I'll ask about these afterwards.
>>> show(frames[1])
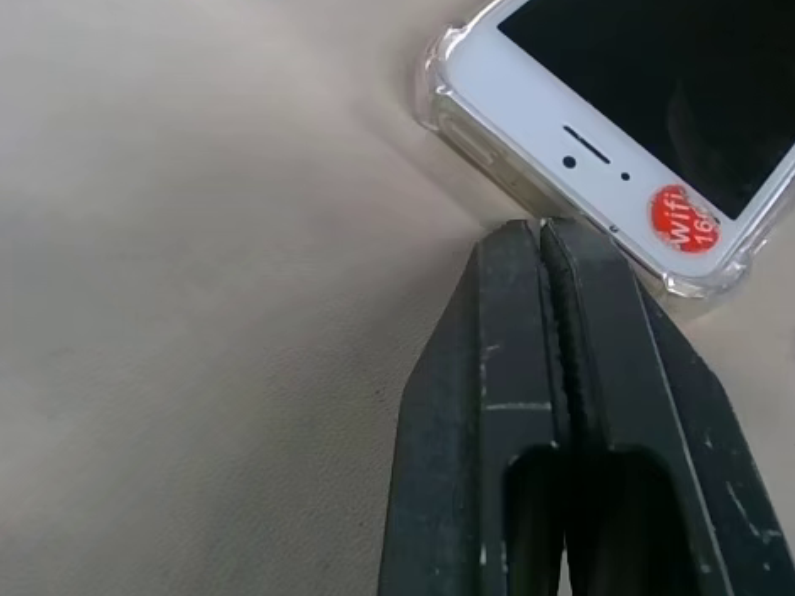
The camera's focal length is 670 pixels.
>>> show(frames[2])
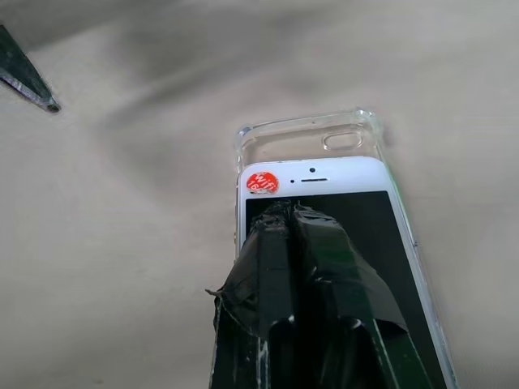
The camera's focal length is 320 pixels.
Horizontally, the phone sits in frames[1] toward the right.
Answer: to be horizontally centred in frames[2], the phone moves left.
